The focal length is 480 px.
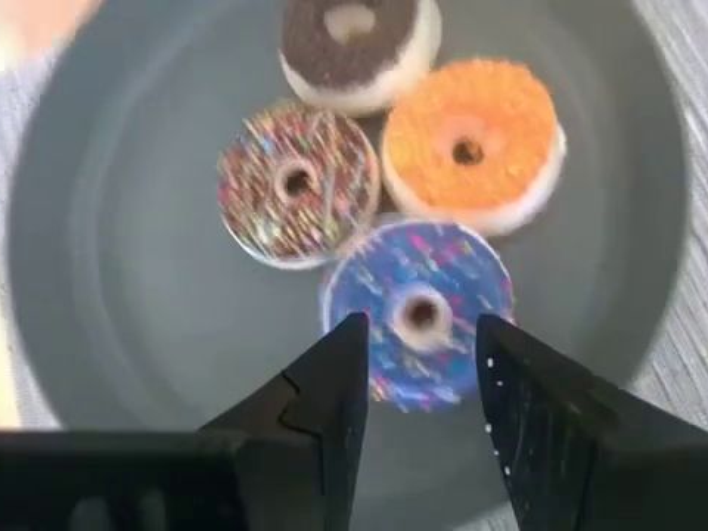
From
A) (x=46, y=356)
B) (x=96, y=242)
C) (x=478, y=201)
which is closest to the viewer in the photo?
(x=478, y=201)

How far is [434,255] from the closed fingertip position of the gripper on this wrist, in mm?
22

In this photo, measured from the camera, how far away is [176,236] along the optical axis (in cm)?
16.2

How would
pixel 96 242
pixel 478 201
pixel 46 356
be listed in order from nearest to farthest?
pixel 478 201, pixel 46 356, pixel 96 242

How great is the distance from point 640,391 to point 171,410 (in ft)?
0.440

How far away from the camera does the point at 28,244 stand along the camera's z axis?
0.157m

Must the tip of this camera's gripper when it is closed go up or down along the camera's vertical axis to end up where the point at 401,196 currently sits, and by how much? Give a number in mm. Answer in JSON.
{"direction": "up", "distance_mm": 38}

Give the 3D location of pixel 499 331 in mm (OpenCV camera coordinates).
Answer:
(29, 13, 95)

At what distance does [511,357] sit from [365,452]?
6.5 cm

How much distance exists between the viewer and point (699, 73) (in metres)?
0.132

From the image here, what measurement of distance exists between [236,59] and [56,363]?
0.113 metres

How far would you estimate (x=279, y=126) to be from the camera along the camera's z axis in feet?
0.455

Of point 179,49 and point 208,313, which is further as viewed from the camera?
point 179,49

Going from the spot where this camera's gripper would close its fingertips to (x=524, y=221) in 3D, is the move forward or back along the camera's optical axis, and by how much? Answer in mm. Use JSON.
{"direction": "forward", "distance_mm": 22}

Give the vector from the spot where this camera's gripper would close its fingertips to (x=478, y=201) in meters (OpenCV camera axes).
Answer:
(0.015, -0.036, 0.013)

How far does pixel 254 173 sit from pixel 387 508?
9.7 centimetres

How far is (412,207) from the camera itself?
12.9 centimetres

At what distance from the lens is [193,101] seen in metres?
0.169

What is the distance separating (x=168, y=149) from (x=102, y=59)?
39 millimetres

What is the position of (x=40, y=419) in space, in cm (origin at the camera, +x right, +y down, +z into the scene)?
(-10.5, 5.2, 16.7)

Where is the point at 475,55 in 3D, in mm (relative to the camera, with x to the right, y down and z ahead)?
(38, -65, 146)

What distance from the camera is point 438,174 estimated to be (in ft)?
0.411

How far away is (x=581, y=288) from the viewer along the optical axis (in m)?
0.125

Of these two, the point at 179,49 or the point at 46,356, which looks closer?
the point at 46,356

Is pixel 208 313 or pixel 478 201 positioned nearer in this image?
pixel 478 201

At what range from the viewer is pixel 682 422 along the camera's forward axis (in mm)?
60

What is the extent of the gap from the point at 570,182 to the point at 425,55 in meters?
0.055
